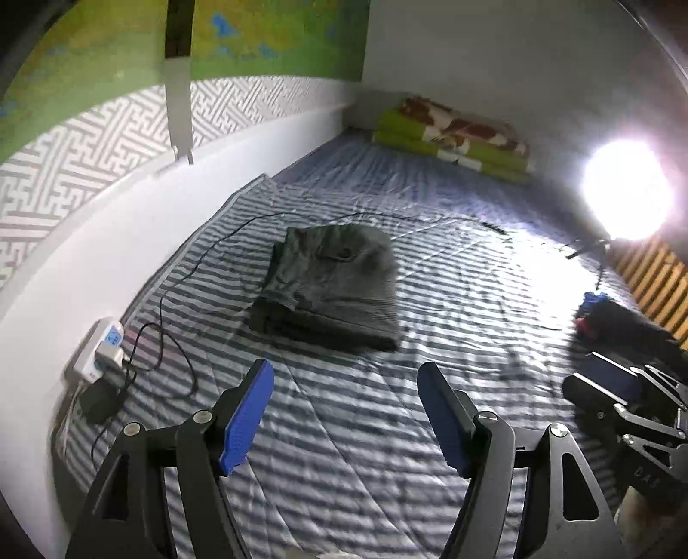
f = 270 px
Question: Could you tell me how far apart the blue-and-white striped bed sheet at 452,301 and the spot at pixel 479,89 really are?
Answer: Around 156.2 centimeters.

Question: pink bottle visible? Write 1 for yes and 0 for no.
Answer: 0

